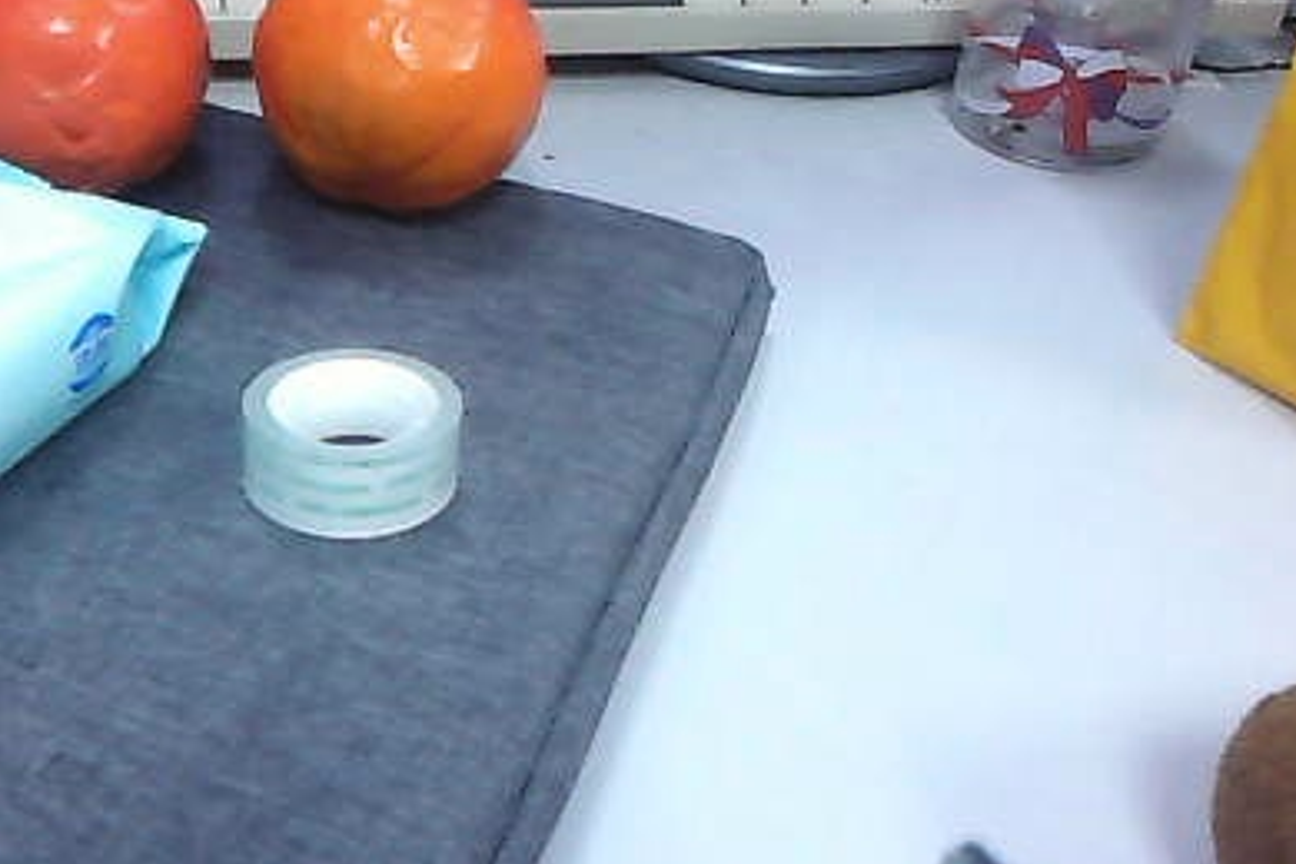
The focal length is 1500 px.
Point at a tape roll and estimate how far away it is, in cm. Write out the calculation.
Location: (347, 430)
Edge pixels: (244, 443), (456, 443)
Size in the image = 456 - 244 = 212 px
Real size ~ 4.4 cm
Distance from the camera = focal length * real size / size in the image = 1500 * 4.4 / 212 = 31.1 cm
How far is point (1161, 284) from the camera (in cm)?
46.0
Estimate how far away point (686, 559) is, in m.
0.341
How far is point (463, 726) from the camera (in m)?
0.265
